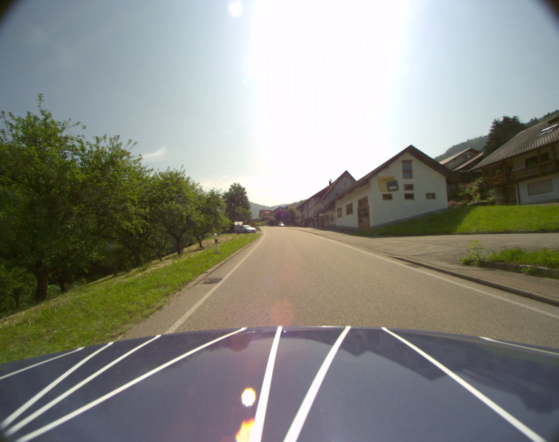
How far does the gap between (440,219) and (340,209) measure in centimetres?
1563

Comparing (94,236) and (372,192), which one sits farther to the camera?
(372,192)

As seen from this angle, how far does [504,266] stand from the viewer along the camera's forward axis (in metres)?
5.62

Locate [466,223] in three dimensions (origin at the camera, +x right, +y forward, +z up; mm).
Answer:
(13573, 14597, -215)

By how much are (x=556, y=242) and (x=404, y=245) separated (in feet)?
16.8

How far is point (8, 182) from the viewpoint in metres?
6.38

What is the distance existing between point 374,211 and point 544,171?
57.5 ft

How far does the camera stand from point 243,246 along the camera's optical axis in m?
13.8

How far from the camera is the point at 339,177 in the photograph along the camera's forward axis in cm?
4866

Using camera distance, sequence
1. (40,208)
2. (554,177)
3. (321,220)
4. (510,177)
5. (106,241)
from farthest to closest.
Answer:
(321,220), (510,177), (554,177), (106,241), (40,208)

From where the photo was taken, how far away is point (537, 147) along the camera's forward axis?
20.0 metres

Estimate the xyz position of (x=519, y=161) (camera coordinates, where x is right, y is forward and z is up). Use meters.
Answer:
(27.24, 22.94, 6.78)

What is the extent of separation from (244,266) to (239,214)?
6883 cm

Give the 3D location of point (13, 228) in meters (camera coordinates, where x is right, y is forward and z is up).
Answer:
(-8.70, 6.66, -0.26)

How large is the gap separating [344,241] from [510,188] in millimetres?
24556

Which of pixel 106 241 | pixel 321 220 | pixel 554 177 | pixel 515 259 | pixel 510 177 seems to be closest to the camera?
pixel 515 259

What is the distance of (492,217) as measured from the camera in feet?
46.3

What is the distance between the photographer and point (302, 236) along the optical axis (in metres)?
22.9

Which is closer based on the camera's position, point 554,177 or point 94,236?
point 94,236

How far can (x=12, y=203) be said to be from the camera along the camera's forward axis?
24.3 ft

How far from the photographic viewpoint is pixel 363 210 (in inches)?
936

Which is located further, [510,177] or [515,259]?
[510,177]

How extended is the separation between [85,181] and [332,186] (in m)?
45.6
